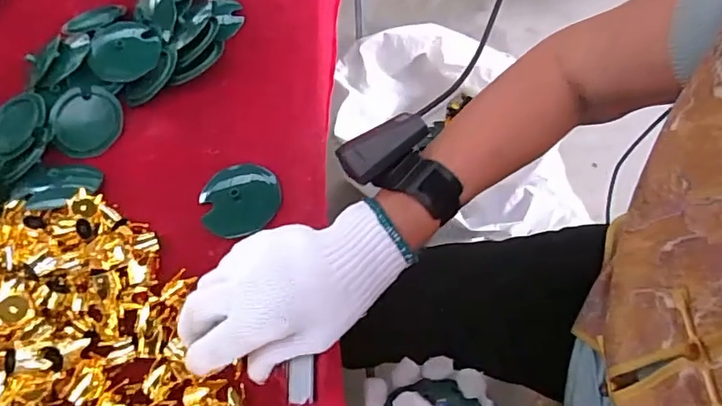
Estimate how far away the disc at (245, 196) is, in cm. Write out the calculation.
Opposite edges: (198, 200), (282, 200)
True size ≈ 7.8 cm
Size in pixels = 282 - 198 = 84 px
Focal length ≈ 520 px
Distance from the camera = focal length × true size / size in pixels = 520 × 7.8 / 84 = 48.3 cm
